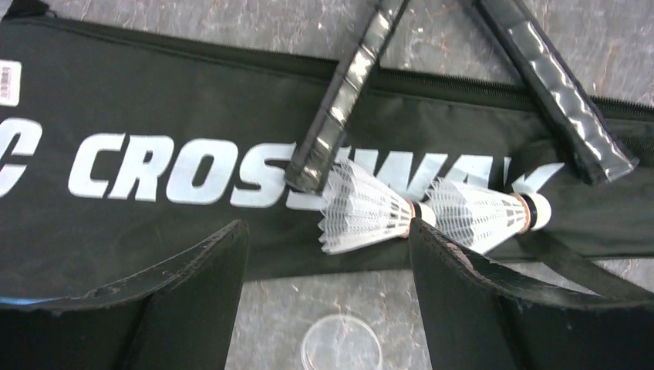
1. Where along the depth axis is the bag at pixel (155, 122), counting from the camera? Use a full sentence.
The camera sees the bag at pixel (155, 122) at a depth of 256 millimeters.
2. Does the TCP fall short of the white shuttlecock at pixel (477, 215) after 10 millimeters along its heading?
Yes.
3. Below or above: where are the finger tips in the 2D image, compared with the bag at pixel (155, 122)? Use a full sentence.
In the 2D image, the finger tips are below the bag at pixel (155, 122).
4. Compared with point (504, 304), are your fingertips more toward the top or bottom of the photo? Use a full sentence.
The fingertips are closer to the top edge than point (504, 304).
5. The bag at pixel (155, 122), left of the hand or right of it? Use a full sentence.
With respect to the fingers, the bag at pixel (155, 122) is located on the left.
